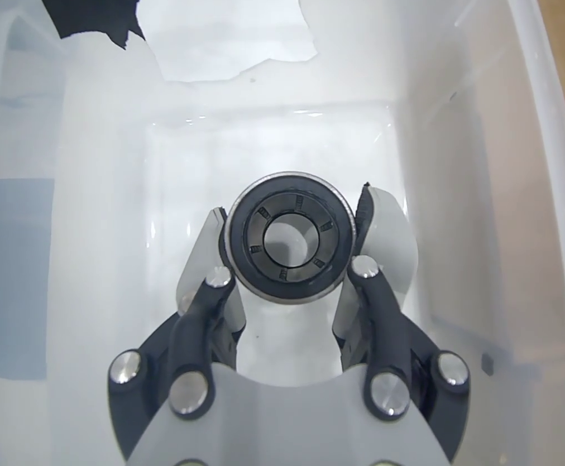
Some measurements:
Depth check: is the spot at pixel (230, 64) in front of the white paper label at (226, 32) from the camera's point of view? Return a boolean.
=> False
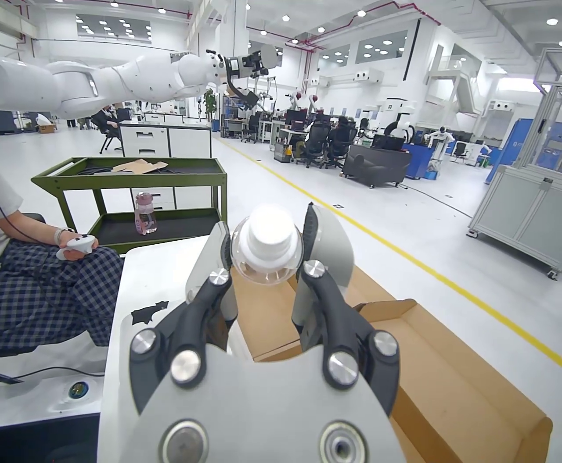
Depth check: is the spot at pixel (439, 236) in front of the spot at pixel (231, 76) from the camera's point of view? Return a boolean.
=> False
